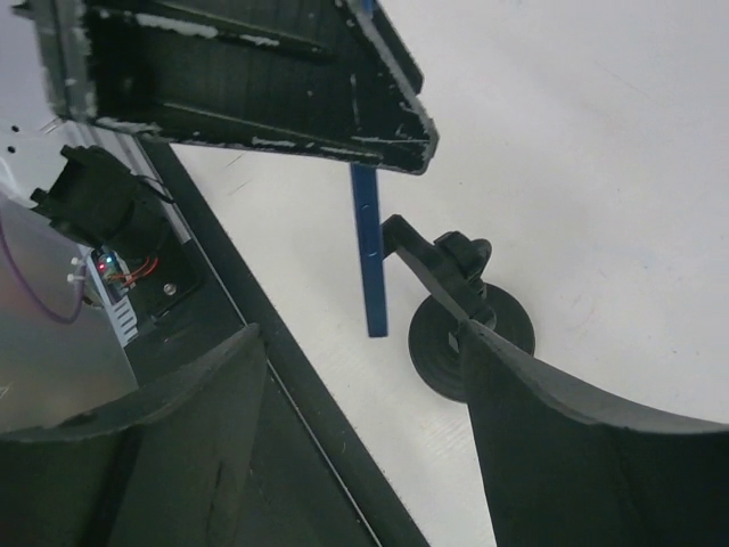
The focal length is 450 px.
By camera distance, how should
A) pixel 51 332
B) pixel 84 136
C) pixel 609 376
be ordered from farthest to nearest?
1. pixel 84 136
2. pixel 51 332
3. pixel 609 376

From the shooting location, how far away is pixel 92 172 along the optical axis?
1.338 feet

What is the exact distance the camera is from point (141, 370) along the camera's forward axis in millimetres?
469

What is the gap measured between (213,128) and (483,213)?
1.261ft

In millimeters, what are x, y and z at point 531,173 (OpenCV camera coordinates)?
(172, -110, 459)

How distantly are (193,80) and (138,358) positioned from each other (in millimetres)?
444

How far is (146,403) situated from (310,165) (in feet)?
1.546

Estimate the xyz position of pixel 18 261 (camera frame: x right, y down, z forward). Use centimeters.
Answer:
(-45.6, -2.4, 57.8)

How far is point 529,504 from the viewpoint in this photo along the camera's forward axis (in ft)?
0.286

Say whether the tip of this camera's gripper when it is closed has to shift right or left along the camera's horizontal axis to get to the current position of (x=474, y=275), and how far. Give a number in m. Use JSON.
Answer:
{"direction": "right", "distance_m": 0.056}

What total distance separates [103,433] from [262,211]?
1.550 ft

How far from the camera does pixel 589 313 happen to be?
1.300 ft

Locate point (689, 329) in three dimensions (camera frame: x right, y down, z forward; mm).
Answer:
(275, 43, 374)

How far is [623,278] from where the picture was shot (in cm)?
40.1

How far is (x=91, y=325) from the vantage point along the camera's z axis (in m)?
0.511

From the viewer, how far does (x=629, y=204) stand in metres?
0.425

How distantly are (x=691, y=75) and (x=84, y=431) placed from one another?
0.599 meters

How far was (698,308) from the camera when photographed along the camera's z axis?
1.240 feet

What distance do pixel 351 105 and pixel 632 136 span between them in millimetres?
451

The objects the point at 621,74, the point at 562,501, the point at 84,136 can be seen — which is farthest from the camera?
the point at 84,136

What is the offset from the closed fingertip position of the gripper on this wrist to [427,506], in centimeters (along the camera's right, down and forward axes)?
(5.3, 17.2, 21.9)

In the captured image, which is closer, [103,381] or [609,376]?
[609,376]

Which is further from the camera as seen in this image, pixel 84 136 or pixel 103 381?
pixel 84 136

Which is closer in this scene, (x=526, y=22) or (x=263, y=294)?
(x=263, y=294)

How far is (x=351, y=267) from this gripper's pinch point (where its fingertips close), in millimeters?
318

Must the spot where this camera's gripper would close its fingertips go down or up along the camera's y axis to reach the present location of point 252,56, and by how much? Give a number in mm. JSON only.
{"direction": "up", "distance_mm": 69}

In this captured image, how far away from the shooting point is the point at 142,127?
98 millimetres
